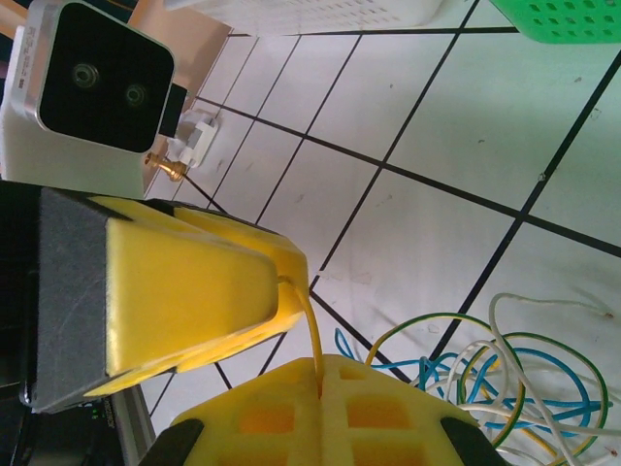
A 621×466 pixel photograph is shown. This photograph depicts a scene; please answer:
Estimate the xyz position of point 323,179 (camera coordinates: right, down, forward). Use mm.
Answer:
(10, -45, 297)

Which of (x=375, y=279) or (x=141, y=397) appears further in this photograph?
(x=141, y=397)

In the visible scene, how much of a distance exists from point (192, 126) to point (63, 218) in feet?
1.332

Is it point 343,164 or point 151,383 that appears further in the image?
point 151,383

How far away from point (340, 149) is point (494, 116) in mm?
115

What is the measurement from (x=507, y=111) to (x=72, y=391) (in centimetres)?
22.7

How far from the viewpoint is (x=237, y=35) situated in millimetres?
529

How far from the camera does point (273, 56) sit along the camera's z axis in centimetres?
42.8

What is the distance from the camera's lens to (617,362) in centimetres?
14.2

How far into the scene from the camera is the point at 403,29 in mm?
289

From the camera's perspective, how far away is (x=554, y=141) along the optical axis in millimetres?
184

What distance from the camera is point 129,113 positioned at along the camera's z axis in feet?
0.467

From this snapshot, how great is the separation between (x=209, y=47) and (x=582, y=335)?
24.33 inches

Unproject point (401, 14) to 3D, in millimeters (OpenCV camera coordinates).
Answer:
(62, -153, 260)

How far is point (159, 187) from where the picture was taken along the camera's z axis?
54.3cm

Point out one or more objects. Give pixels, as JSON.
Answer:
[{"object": "yellow strand", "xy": [315, 335]}]

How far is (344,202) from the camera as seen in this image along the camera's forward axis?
0.272 m

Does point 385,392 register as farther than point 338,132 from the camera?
No
